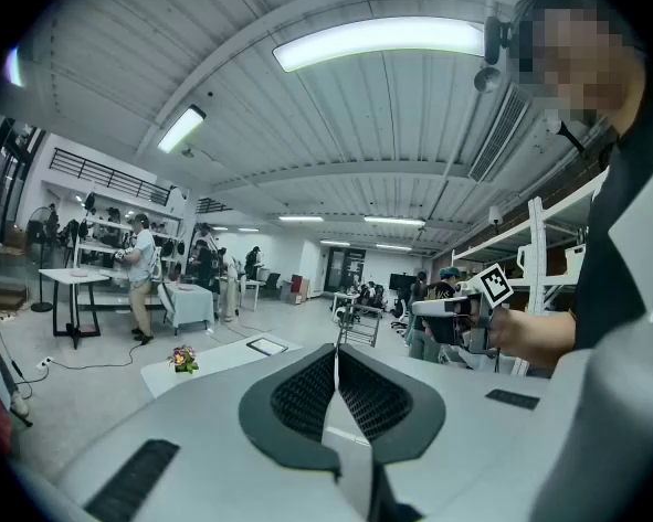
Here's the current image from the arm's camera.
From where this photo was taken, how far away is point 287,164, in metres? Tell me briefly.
Approximately 2.54 metres.

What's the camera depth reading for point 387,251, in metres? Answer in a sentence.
That's 4.81 metres.

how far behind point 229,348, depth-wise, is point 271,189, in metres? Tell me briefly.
By about 2.72 metres.

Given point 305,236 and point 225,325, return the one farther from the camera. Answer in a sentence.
Point 305,236 lies farther out.

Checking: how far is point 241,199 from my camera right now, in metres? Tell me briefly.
Roughly 4.25 metres from the viewpoint.

